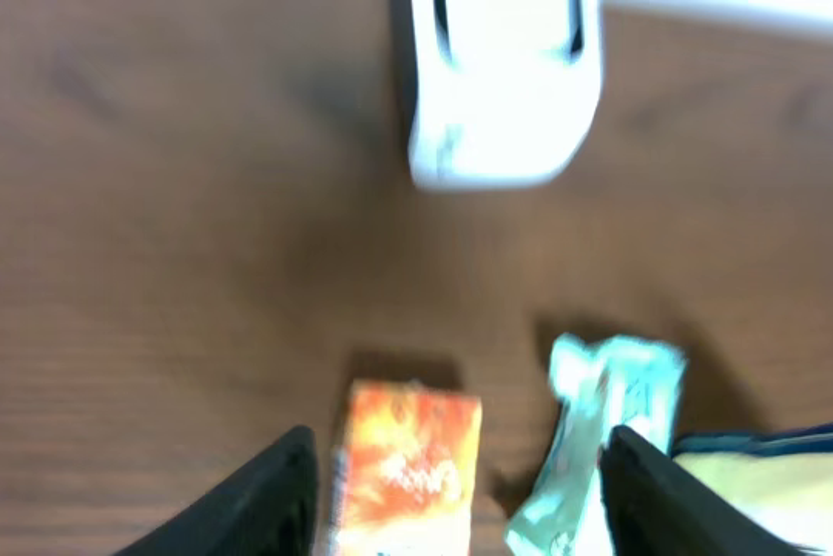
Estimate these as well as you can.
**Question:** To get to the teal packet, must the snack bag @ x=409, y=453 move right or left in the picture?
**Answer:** Right.

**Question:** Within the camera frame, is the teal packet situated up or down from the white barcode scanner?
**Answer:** Down.

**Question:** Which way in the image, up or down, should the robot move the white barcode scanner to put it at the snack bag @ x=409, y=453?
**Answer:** Down.

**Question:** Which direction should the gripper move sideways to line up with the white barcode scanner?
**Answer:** Right.

